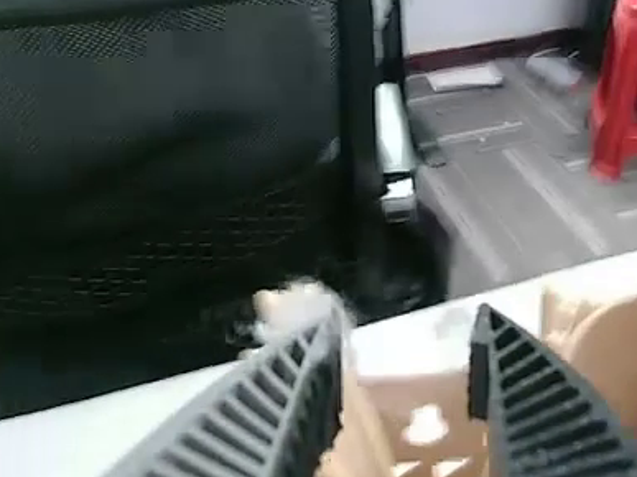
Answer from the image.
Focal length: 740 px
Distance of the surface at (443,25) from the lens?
214.7 centimeters.
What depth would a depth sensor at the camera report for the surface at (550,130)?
187.6 centimeters.
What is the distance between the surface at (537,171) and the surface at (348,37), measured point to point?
126.2 centimeters.
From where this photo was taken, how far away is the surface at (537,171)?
173.5 centimeters.
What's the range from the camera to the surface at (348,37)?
57.6 centimeters.
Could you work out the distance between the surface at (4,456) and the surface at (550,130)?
169.7 centimeters.
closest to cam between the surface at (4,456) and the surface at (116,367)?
The surface at (4,456).
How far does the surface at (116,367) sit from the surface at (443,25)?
167.7 centimeters.
